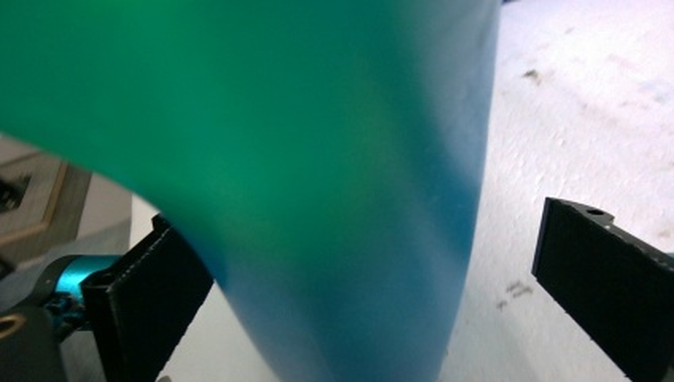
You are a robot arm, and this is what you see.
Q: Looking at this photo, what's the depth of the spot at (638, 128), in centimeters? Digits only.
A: 17.3
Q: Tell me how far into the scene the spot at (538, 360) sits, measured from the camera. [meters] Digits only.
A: 0.120
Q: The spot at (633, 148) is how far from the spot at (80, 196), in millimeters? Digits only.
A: 1729
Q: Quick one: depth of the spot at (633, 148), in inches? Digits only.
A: 6.6
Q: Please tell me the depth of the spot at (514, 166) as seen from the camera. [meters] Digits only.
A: 0.173
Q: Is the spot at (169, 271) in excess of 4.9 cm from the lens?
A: Yes
